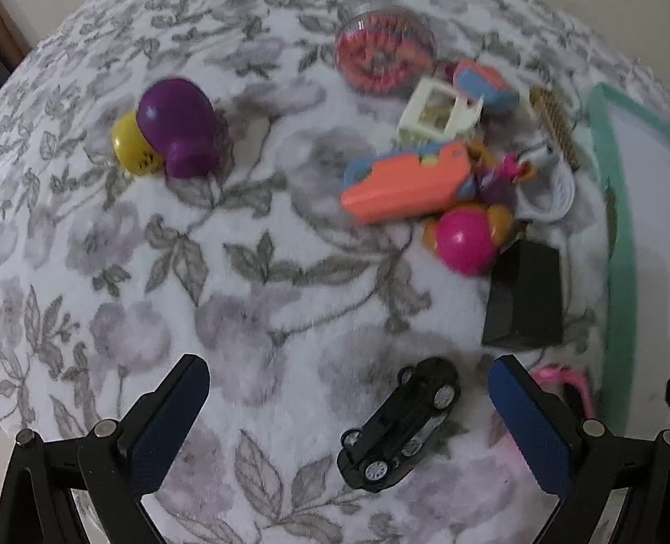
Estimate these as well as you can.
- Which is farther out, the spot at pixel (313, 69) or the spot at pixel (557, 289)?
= spot at pixel (313, 69)
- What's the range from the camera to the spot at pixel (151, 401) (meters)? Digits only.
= 0.078
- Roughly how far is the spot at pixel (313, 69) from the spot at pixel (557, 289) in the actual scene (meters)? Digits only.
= 0.233
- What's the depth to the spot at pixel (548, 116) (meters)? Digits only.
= 0.196
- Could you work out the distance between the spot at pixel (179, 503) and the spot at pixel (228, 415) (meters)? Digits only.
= 0.073
